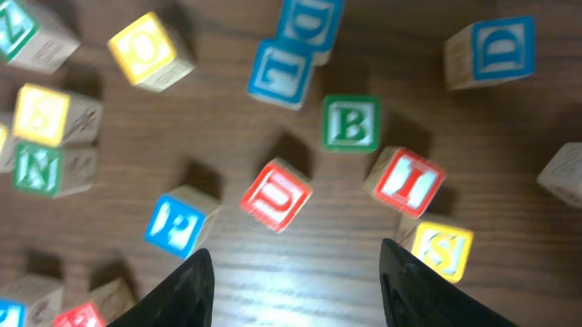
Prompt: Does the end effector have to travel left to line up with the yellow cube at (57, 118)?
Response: Yes

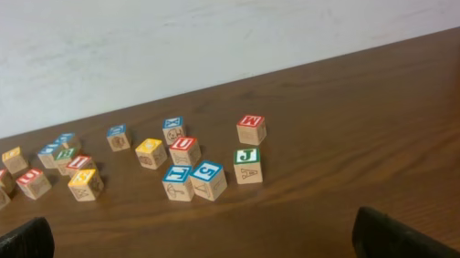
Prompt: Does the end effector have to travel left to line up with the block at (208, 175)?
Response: No

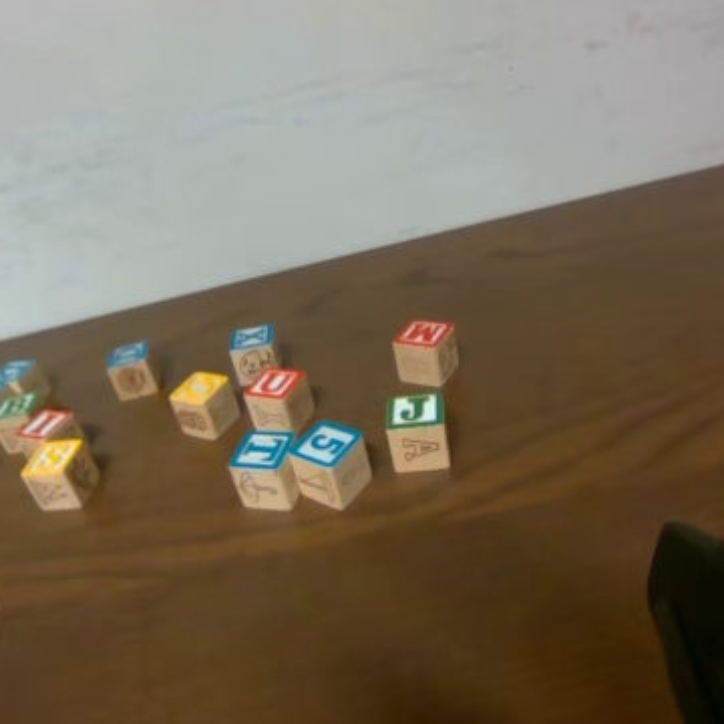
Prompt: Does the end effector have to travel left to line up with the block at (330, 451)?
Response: No

